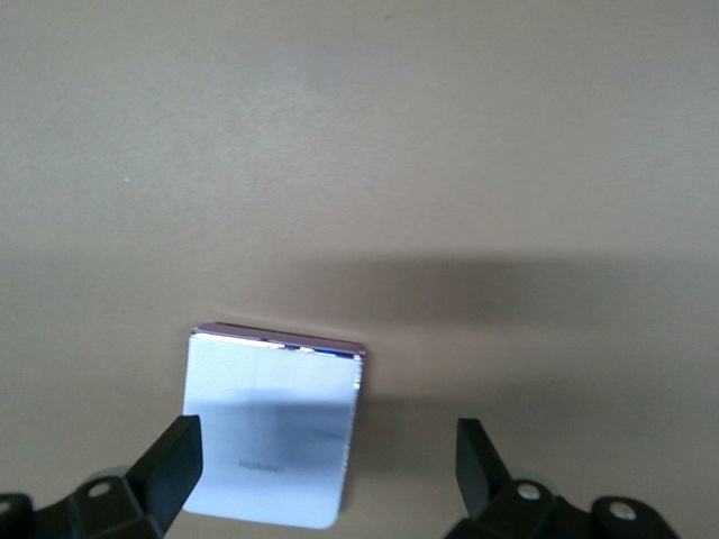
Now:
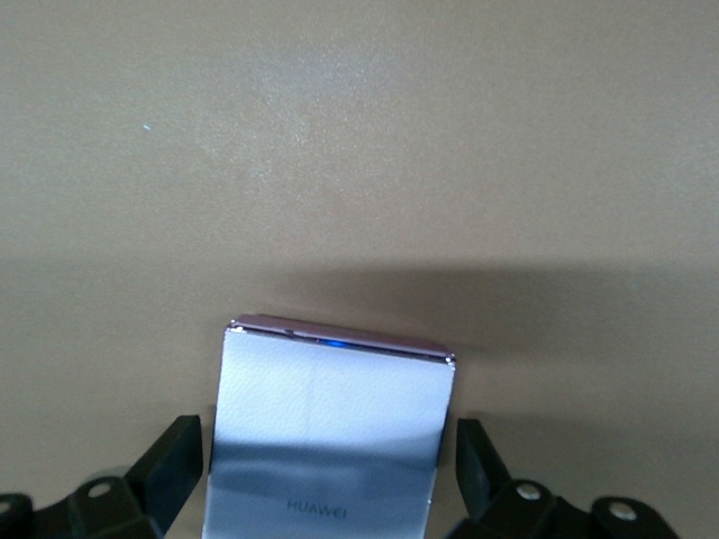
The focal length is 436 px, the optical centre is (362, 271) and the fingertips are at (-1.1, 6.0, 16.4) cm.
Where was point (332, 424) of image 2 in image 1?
[271, 404]
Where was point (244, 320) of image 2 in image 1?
[205, 327]
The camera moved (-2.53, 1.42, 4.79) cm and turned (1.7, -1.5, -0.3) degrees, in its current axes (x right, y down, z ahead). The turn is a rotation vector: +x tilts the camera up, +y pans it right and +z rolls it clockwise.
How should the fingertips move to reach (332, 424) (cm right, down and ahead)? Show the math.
Same point in image 1: (271, 404)
Lens distortion: small
Without the rotation = (271, 404) rotated by (-1.7, 1.5, 0.3) degrees = (281, 417)
Shift in x = 281 - 332 = -51 px
Pixels from centre = 281 - 362 = -81 px
Depth = (focal length * move right - pixels from centre * move ahead) / shift = (436 * (-2.53) - (-81) * 4.79) / (-51) = (-1103.08 - (-387.99)) / (-51) = -715.09 / (-51) = 14.0 cm
Right of the camera = (x - centre x) * depth / focal length = (332 - 362) * 14.0 / 436 = -1.0 cm
Down from the camera = (y - centre y) * depth / focal length = (424 - 271) * 14.0 / 436 = 4.9 cm
Offset = (right, down, depth) - fingertips = (-1.0, 4.9, 14.0) - (-1.1, 6.0, 16.4) = (0.1, -1.1, -2.4) cm
Would closing now pinch that exact spot? maybe
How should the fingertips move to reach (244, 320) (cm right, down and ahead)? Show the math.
Same point in image 1: (205, 327)
Lens distortion: small
Without the rotation = (205, 327) rotated by (-1.7, 1.5, 0.3) degrees = (217, 339)
Shift in x = 217 - 244 = -27 px
Pixels from centre = 217 - 362 = -145 px
Depth = (focal length * move right - pixels from centre * move ahead) / shift = (436 * (-2.53) - (-145) * 4.79) / (-27) = (-1103.08 - (-694.55)) / (-27) = -408.53 / (-27) = 15.1 cm
Right of the camera = (x - centre x) * depth / focal length = (244 - 362) * 15.1 / 436 = -4.1 cm
Down from the camera = (y - centre y) * depth / focal length = (320 - 271) * 15.1 / 436 = 1.7 cm
Offset = (right, down, depth) - fingertips = (-4.1, 1.7, 15.1) - (-1.1, 6.0, 16.4) = (-3.0, -4.3, -1.3) cm
Would closing now pinch that exact spot? no
